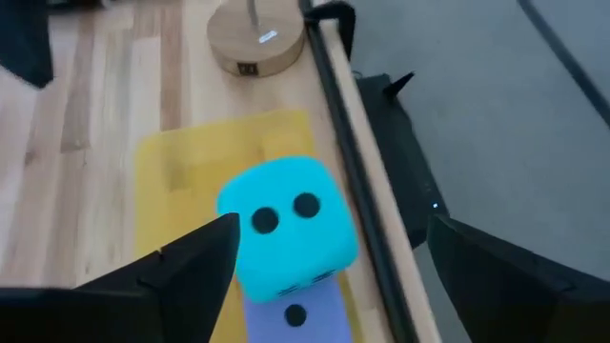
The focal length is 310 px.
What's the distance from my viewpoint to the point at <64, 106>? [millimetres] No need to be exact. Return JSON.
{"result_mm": 431}
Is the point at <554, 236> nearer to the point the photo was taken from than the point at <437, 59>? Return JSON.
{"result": true}
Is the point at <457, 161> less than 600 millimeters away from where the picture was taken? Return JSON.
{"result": false}
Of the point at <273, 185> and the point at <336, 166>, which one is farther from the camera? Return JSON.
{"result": "point at <336, 166>"}
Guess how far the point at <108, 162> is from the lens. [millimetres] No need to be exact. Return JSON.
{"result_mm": 393}
